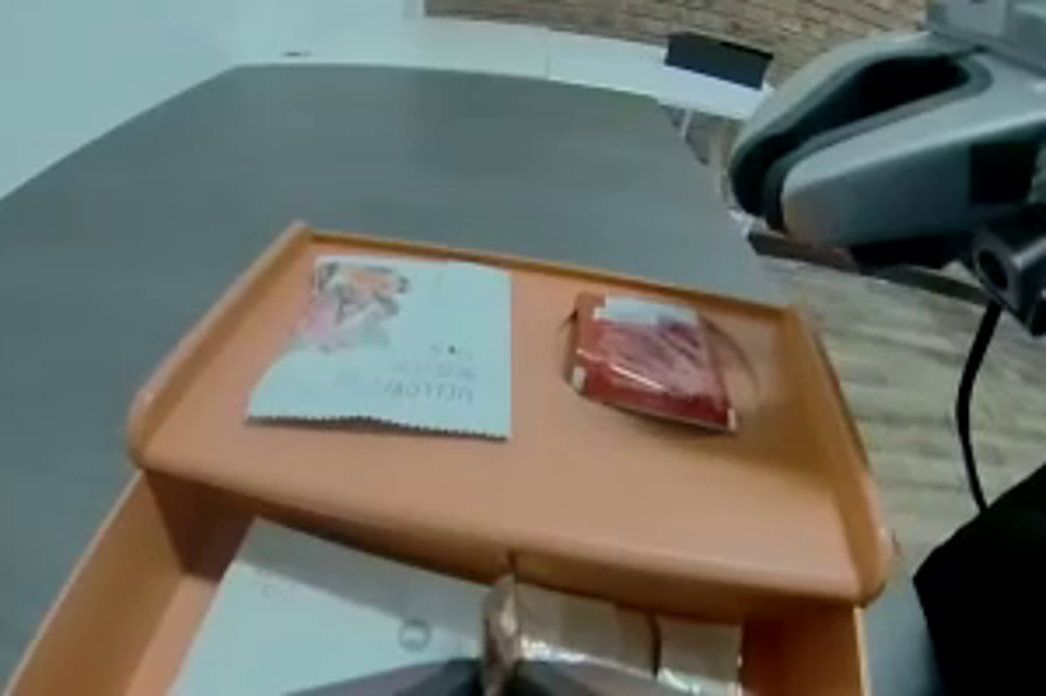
- Planning a pinch grasp on the red small packet seen at [652, 361]: how wide is it?
a) 10.1 centimeters
b) 5.7 centimeters
- b)
- distance from camera to the red small packet seen at [652, 361]?
a) 18.7 centimeters
b) 9.7 centimeters
- a)
- i need the depth for the white leaflet seen at [383, 351]
a) 17.8 centimeters
b) 31.2 centimeters
- a)
